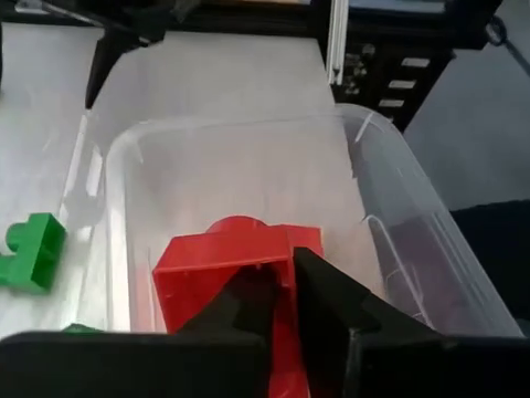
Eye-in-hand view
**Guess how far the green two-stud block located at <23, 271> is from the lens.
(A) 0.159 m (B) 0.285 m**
(B)

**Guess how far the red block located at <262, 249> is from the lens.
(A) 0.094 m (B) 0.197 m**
(A)

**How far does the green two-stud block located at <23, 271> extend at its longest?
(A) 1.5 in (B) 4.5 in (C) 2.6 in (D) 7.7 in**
(C)

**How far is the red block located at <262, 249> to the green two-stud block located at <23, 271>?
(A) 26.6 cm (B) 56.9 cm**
(A)

